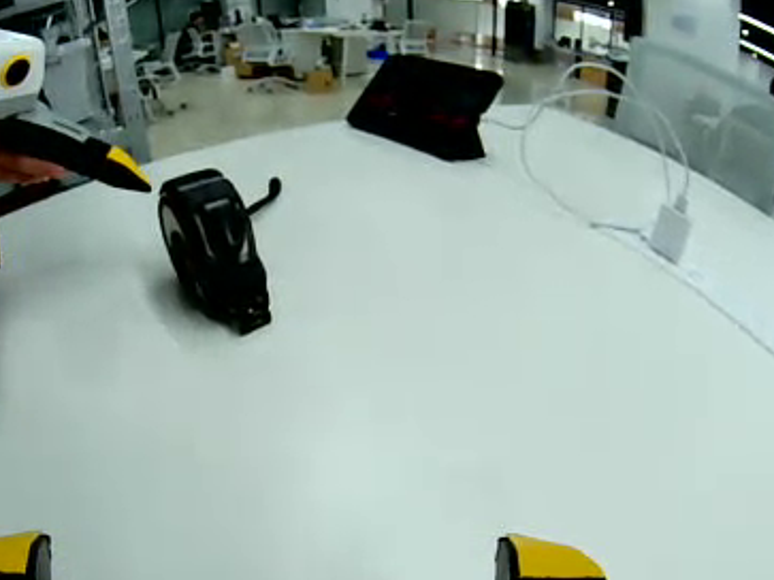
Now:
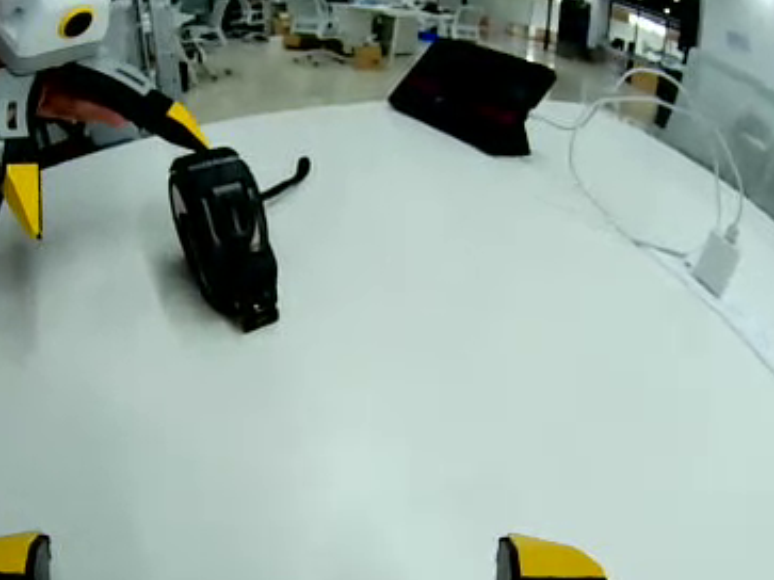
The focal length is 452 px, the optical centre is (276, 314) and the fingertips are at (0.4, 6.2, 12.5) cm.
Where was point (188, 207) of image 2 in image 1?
[181, 224]
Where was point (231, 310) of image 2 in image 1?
[226, 316]
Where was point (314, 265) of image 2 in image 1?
[298, 273]
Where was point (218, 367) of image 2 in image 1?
[215, 372]
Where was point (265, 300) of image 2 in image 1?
[258, 305]
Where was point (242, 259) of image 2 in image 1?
[233, 268]
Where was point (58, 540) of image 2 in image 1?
[58, 542]
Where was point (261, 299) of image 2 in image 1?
[254, 304]
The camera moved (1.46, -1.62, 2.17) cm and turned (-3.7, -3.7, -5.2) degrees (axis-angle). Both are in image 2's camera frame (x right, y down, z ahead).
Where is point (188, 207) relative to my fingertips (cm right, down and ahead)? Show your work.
Same point in image 1: (181, 224)
Lens distortion: small
With the camera's turn undone = (181, 224) rotated by (3.7, 3.7, 5.2) degrees = (220, 187)
Parallax in x = 220 - 188 = 32 px
Pixels from centre = 220 - 276 = -56 px
Depth = (focal length × move right - pixels from centre × move ahead) / parallax = (452 × 1.46 - (-56) × 2.17) / 32 = (659.92 - (-121.52)) / 32 = 781.44 / 32 = 24.4 cm
Right of the camera ≈ -4.9 cm
Down from the camera ≈ -6.0 cm
Offset = (right, down, depth) - fingertips = (-4.9, -6.0, 24.4) - (0.4, 6.2, 12.5) = (-5.3, -12.2, 11.9) cm
Would the fingertips close on that exact spot? no
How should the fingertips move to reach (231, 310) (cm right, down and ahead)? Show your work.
Same point in image 1: (226, 316)
Lens distortion: small
With the camera's turn undone = (226, 316) rotated by (3.7, 3.7, 5.2) degrees = (257, 284)
Parallax in x = 257 - 231 = 26 px
Pixels from centre = 257 - 276 = -19 px
Depth = (focal length × move right - pixels from centre × move ahead) / parallax = (452 × 1.46 - (-19) × 2.17) / 26 = (659.92 - (-41.23)) / 26 = 701.15 / 26 = 27.0 cm
Right of the camera = (x - centre x) × depth / focal length = (231 - 276) × 27.0 / 452 = -2.7 cm
Down from the camera = (y - centre y) × depth / focal length = (310 - 314) × 27.0 / 452 = -0.2 cm
Offset = (right, down, depth) - fingertips = (-2.7, -0.2, 27.0) - (0.4, 6.2, 12.5) = (-3.1, -6.4, 14.5) cm
Would the fingertips close on that exact spot? no
